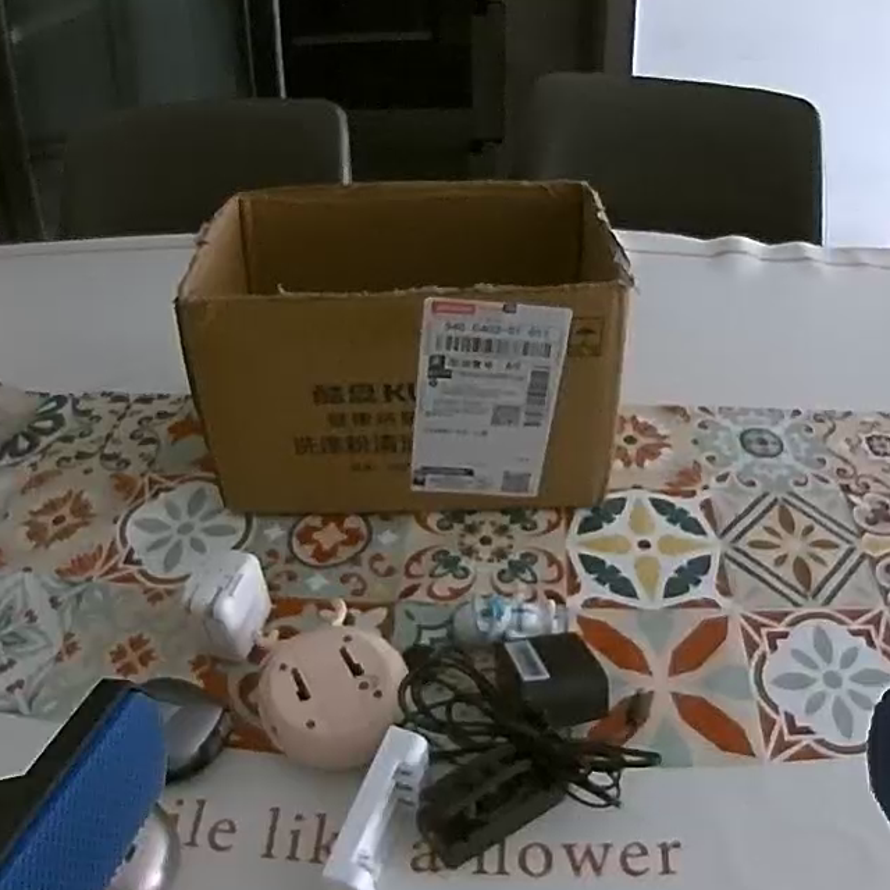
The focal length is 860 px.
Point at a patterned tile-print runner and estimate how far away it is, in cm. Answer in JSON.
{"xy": [769, 566], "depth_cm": 48.1}
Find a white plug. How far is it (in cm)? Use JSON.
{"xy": [399, 768], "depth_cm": 33.0}
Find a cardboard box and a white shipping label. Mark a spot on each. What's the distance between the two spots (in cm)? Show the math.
Cardboard box: pixel (383, 346), depth ~ 43.9 cm
White shipping label: pixel (491, 359), depth ~ 44.9 cm
Gap in the image plane ~ 5.6 cm
Depth gap = 44.9 - 43.9 = 1.0 cm
Distance = sqrt(gap in the image plane**2 + depth gap**2) = sqrt(5.6**2 + 1.0**2) = 5.7 cm
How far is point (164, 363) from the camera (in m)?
0.649
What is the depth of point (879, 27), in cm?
143.7
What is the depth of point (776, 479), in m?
0.545
